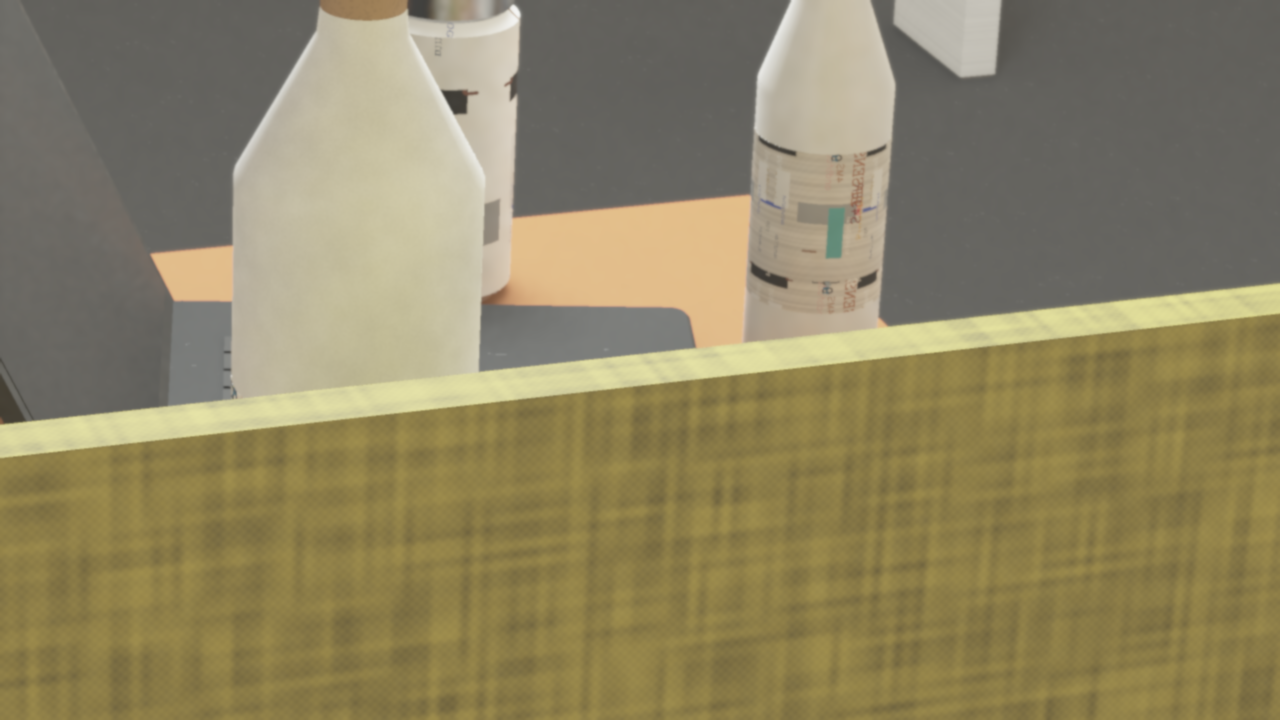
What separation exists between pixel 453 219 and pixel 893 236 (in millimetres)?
2676

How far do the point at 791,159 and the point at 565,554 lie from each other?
71.2 centimetres

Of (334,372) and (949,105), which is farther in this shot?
(949,105)

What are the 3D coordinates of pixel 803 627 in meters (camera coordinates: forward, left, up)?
(1.297, -0.047, -0.077)

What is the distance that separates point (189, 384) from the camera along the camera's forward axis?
194.4 cm

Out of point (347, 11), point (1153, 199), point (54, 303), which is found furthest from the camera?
point (1153, 199)

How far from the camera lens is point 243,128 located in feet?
14.406

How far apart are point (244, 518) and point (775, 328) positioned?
2.584 feet

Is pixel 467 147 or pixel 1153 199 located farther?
pixel 1153 199

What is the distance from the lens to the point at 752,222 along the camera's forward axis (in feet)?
6.504

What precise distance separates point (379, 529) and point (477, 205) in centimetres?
34.8

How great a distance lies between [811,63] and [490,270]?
208 mm

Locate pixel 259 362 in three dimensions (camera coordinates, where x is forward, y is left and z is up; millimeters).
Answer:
(1572, 133, -1)

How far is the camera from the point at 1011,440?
1298mm

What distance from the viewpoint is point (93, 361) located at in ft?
5.951

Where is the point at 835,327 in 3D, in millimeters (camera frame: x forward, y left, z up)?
(1980, -86, 14)

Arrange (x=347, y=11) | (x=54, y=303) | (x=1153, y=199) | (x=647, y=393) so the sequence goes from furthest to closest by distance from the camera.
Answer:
(x=1153, y=199) → (x=54, y=303) → (x=347, y=11) → (x=647, y=393)

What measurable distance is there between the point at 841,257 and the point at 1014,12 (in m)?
2.886

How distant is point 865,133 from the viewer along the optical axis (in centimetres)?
194.8

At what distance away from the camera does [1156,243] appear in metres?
4.226

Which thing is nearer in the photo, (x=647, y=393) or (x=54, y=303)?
(x=647, y=393)

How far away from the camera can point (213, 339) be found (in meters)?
1.990

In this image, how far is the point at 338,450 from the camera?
3.999 ft
